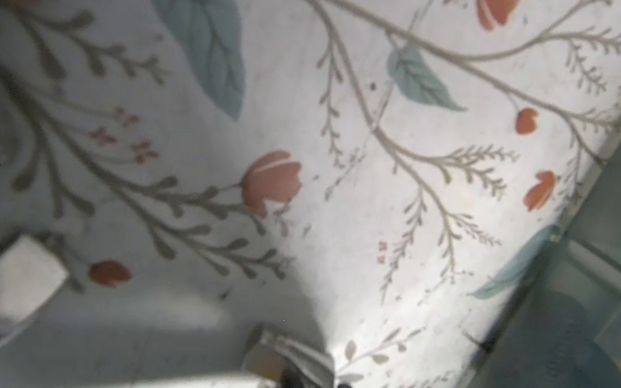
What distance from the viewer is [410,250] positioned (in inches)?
4.02

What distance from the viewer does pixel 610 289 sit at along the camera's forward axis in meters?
0.109

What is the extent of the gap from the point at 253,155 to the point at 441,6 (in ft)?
0.135

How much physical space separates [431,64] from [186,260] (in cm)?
5.6

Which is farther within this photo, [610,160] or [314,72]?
[610,160]

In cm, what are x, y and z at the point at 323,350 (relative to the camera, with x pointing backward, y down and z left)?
(-10.6, 3.6, -0.3)

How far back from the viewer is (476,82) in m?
0.085

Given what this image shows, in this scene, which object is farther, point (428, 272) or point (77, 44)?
point (428, 272)

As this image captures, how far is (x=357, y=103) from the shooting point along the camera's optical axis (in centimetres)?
7.6

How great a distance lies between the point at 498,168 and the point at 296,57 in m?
0.060

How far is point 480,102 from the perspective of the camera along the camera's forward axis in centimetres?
8.8

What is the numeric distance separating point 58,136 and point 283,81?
3.3cm

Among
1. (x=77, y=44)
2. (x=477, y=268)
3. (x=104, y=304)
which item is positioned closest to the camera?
(x=77, y=44)

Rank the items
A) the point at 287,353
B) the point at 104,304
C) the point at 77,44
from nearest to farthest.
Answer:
the point at 77,44
the point at 104,304
the point at 287,353

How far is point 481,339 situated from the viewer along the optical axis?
0.137 m

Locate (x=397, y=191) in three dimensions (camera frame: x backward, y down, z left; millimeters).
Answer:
(-91, -1, -19)

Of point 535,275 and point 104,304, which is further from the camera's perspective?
point 535,275

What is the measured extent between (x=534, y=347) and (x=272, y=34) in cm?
11.3

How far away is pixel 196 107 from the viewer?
0.064m

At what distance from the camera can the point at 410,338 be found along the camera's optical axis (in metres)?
0.120

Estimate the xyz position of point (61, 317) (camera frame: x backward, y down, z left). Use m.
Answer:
(-0.073, 0.019, 0.042)

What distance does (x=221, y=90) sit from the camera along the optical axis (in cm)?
6.5
